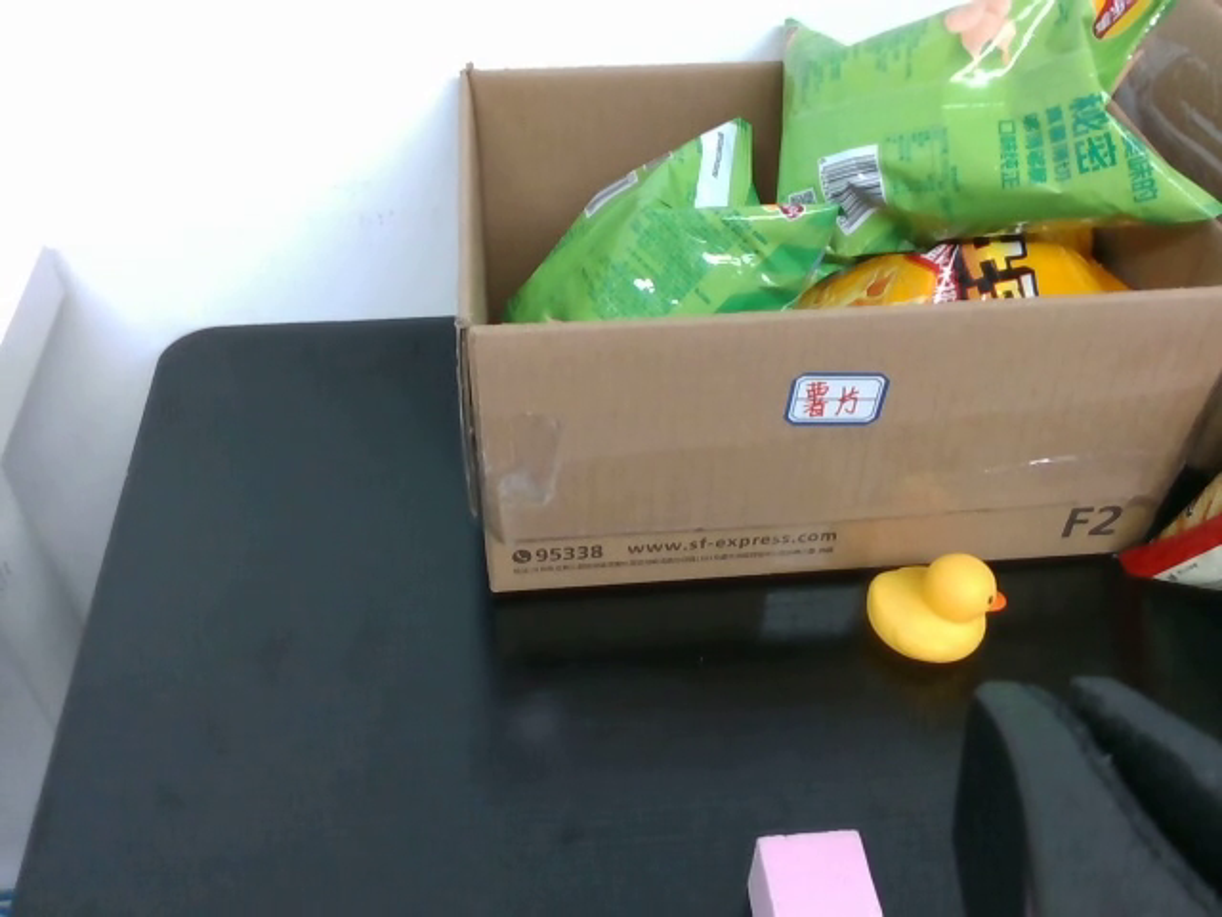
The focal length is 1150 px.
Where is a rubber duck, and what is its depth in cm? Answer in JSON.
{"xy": [927, 612], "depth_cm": 49.4}
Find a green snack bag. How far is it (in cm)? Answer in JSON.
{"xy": [961, 125], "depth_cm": 47.0}
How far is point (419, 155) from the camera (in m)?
0.605
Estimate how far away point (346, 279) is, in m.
0.652
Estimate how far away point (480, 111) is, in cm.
56.7
